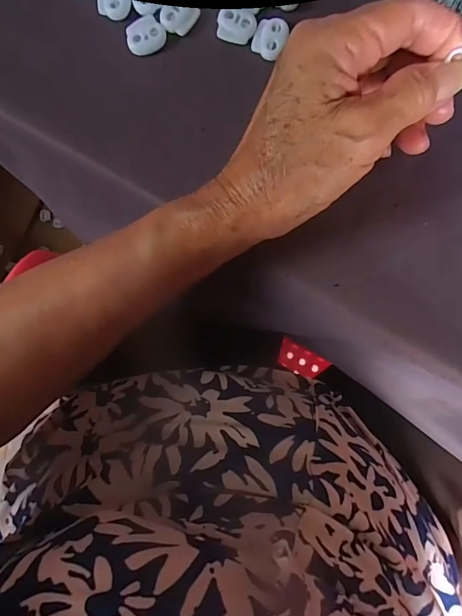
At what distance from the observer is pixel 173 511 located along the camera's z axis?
21.6cm

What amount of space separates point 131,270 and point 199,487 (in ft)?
0.40

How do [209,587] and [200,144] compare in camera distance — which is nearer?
[209,587]

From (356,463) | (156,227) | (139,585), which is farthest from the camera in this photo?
(356,463)

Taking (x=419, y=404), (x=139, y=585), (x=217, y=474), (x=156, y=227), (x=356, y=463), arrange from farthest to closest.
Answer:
(x=419, y=404)
(x=356, y=463)
(x=217, y=474)
(x=156, y=227)
(x=139, y=585)

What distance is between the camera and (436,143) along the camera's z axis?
228 mm

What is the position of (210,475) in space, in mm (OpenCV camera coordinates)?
(-11, 93, 225)

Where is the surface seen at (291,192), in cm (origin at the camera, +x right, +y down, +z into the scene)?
(2.6, -5.0, 17.5)

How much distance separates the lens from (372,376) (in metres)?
0.30

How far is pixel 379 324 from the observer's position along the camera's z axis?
0.24 meters

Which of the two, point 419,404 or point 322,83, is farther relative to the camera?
point 419,404

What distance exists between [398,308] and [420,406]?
4.23 inches

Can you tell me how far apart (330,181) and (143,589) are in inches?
7.00

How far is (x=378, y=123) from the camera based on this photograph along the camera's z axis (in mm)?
164

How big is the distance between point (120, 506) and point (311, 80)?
226mm

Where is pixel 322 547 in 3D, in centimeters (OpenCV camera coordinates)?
(4.6, 12.1, 20.6)

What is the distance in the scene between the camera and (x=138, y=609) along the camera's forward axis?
146mm

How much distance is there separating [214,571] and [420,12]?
9.62 inches

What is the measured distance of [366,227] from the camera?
0.754 feet

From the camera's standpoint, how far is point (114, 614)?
0.14 m

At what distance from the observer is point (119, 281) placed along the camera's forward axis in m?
0.19

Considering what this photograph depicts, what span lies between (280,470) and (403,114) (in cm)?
18.9

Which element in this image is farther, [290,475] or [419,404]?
[419,404]
